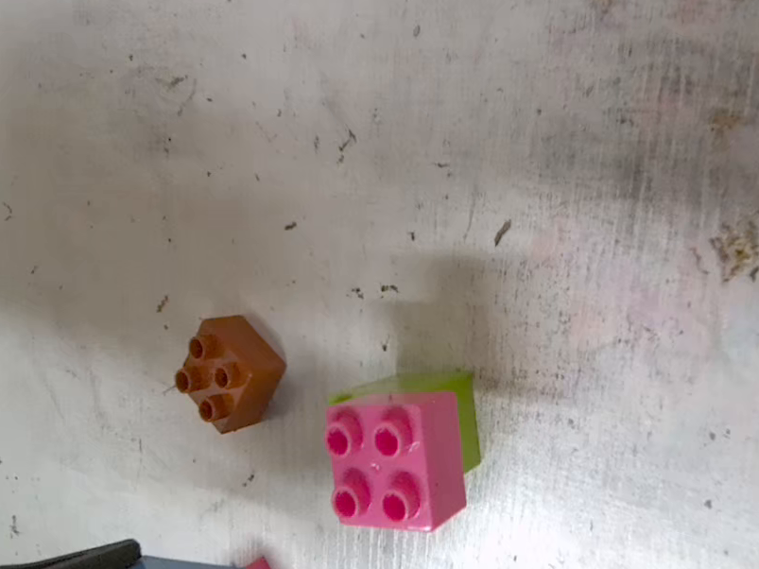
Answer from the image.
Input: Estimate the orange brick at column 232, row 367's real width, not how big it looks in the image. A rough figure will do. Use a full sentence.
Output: In reality, the orange brick at column 232, row 367 is 4cm wide.
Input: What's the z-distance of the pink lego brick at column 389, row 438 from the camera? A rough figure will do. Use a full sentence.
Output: In this image, the depth of the pink lego brick at column 389, row 438 is roughly 17cm.
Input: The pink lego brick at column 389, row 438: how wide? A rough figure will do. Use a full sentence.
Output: The estimated width of the pink lego brick at column 389, row 438 is 4cm.
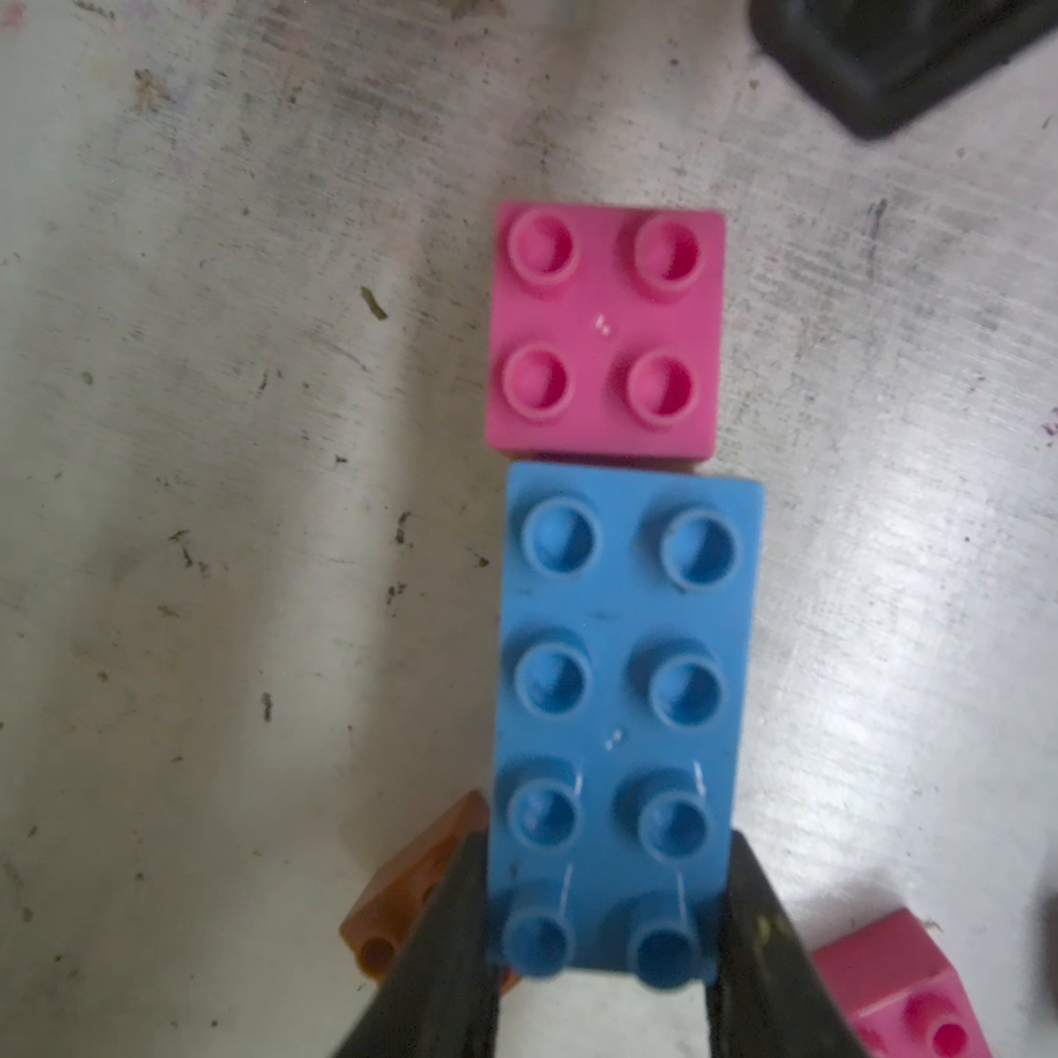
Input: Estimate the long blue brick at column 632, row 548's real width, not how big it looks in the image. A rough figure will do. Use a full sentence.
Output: In reality, the long blue brick at column 632, row 548 is 3cm wide.
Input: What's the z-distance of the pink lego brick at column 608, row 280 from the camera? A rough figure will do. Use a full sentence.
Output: In this image, the depth of the pink lego brick at column 608, row 280 is roughly 8cm.
